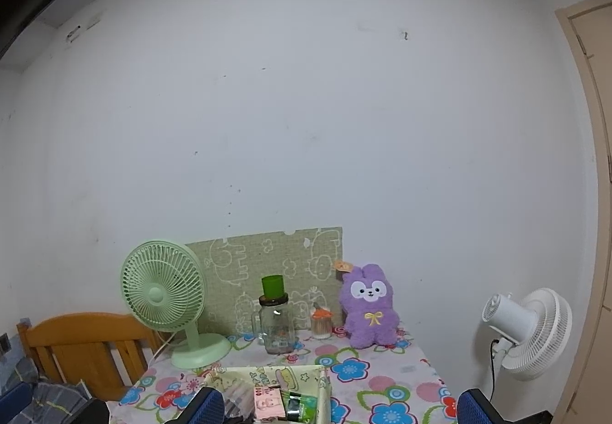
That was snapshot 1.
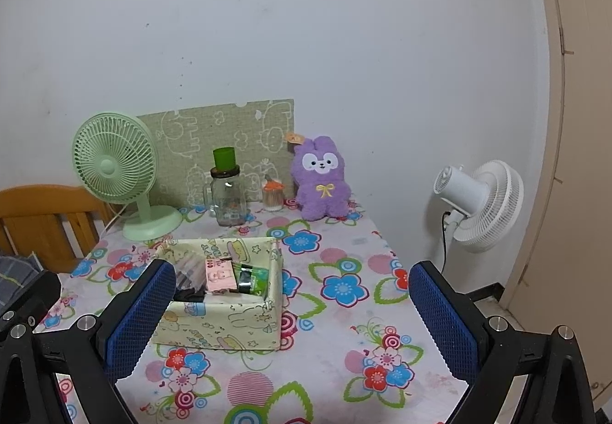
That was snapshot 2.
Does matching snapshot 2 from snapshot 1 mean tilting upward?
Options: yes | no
no
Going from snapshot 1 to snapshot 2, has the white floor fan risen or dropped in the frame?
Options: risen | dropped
risen
